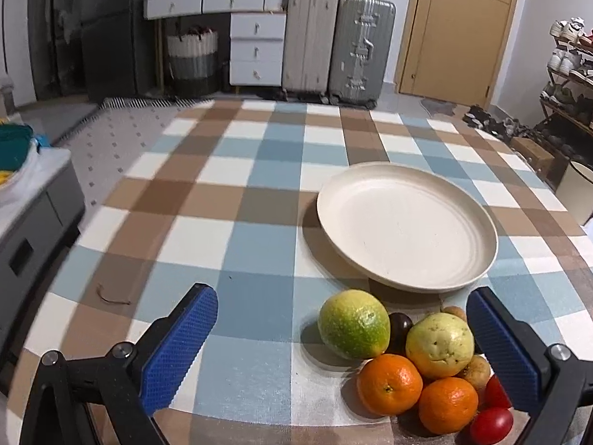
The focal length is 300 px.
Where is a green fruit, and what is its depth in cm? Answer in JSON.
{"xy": [353, 324], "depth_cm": 20.3}
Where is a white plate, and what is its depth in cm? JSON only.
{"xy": [402, 223], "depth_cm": 38.0}
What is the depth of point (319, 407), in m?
0.192
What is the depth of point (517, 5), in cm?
219.6
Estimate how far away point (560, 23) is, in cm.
138.6
